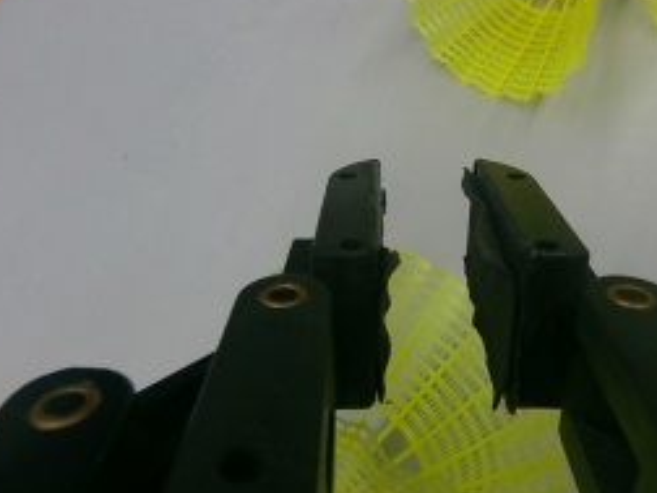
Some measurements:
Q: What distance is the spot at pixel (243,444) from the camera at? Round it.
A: Estimated at 6 cm.
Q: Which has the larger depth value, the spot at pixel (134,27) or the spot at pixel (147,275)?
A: The spot at pixel (134,27) sits farther back.
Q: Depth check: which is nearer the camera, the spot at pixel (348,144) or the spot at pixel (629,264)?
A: Pretty sure it's the spot at pixel (629,264).
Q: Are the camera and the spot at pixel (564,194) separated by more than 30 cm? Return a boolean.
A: false
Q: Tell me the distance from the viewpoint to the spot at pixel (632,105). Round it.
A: It's 16 cm away.
